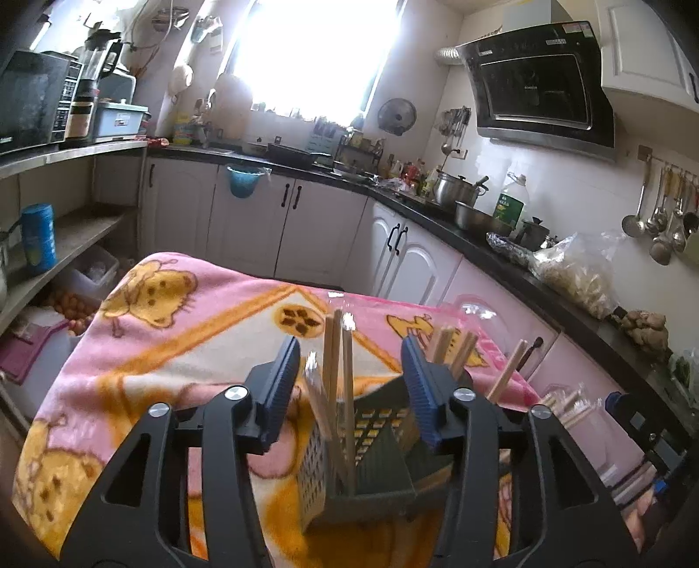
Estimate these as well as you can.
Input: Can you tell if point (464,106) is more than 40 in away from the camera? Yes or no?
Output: yes
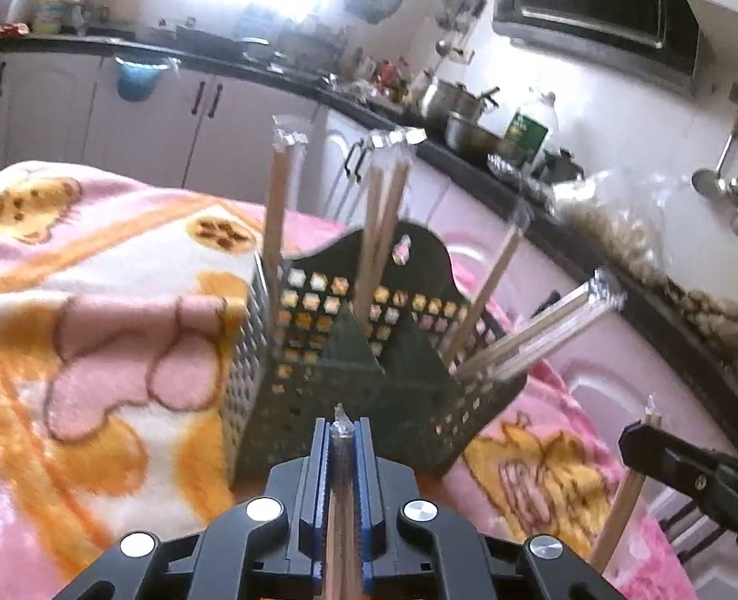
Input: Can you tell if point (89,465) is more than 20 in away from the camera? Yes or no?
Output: no
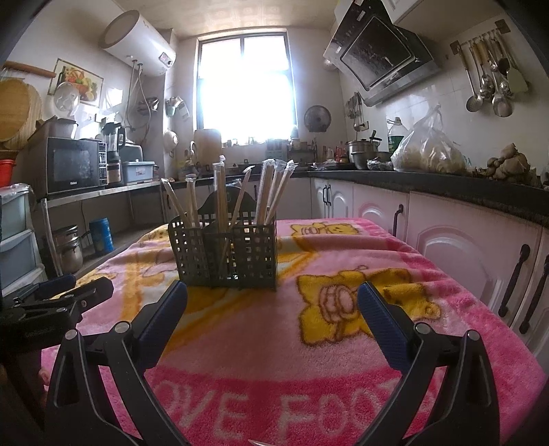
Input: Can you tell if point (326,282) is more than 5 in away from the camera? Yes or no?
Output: yes
